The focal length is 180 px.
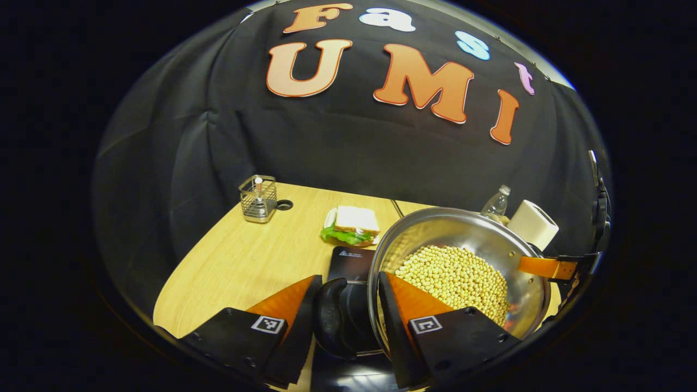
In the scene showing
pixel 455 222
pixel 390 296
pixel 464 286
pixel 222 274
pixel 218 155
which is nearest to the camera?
pixel 390 296

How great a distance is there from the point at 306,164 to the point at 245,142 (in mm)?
294

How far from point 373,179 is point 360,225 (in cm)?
28.6

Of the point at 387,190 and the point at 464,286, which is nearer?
the point at 464,286

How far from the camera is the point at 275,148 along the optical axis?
0.583 meters

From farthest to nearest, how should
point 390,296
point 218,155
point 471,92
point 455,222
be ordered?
point 218,155 → point 471,92 → point 455,222 → point 390,296

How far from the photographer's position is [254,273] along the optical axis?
0.822 feet

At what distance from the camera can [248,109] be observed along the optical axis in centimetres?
49.7

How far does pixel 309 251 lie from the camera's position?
333 millimetres

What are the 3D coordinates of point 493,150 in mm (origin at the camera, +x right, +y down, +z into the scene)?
(600, -231, 508)

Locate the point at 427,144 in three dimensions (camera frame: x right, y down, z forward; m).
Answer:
(0.271, -0.217, 0.530)

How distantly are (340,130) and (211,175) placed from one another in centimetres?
55.9

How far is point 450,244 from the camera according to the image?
198mm

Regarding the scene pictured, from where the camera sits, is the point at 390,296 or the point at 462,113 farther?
the point at 462,113

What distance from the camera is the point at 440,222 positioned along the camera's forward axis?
0.625 ft

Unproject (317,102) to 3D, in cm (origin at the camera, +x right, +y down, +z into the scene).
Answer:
(-10.1, -35.8, 47.5)

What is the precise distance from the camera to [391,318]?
69 millimetres

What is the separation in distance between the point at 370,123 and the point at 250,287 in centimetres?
57.5

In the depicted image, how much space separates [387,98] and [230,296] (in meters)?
0.674

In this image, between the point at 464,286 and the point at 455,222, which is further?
the point at 455,222

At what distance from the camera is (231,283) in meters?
0.214

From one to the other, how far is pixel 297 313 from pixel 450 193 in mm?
721

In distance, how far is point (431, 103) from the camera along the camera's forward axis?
0.444 metres
